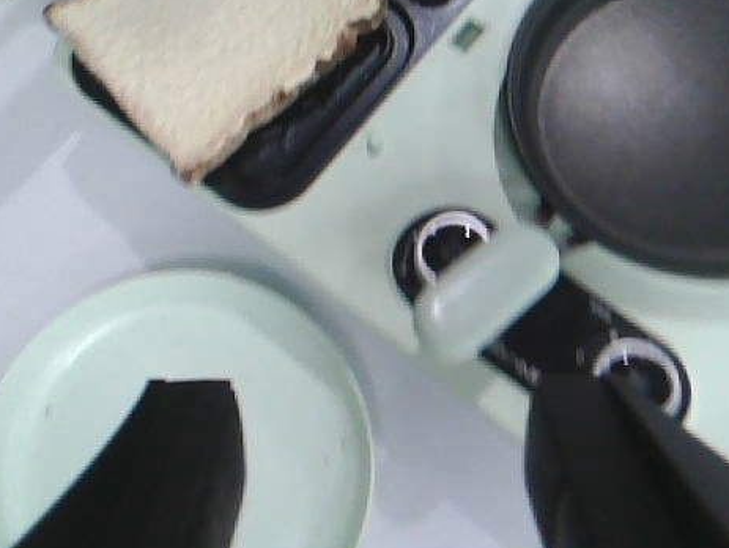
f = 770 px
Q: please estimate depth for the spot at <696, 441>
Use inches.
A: The depth is 3.6in.
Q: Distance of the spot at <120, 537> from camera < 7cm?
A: no
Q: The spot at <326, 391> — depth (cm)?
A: The depth is 37.5cm.
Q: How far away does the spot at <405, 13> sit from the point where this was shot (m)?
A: That's 0.362m.
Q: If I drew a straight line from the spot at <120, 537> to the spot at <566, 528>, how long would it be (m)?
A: I'd say 0.051m.
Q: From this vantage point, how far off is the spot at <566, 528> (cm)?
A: It's about 9.5cm away.
